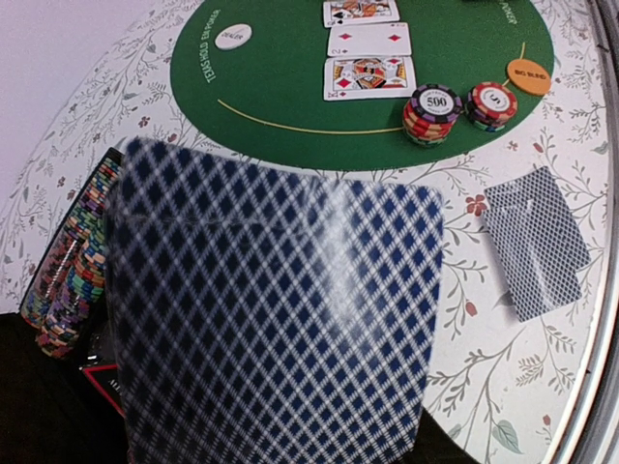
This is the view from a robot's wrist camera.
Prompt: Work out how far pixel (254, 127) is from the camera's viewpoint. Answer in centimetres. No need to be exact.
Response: 29 centimetres.

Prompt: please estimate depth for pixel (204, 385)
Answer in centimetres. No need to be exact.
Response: Its depth is about 5 centimetres.

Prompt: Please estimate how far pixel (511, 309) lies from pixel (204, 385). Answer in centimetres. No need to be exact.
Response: 22 centimetres

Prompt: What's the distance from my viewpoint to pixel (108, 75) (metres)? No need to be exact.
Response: About 0.40 metres from the camera.

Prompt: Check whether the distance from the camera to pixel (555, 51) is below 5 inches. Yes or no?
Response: no

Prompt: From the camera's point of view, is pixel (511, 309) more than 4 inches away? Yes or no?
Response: yes

